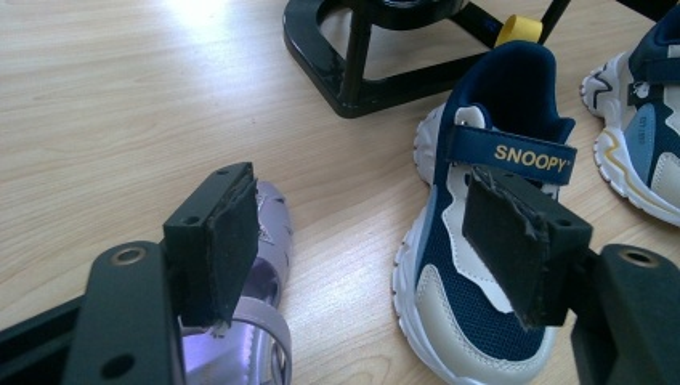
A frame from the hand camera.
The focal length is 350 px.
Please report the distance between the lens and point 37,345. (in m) 0.061 m
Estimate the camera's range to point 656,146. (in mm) 271 mm
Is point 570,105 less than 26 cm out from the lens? no
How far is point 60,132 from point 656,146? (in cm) 46.4 cm
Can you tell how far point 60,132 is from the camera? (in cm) 26.3 cm
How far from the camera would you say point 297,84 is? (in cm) 33.0 cm
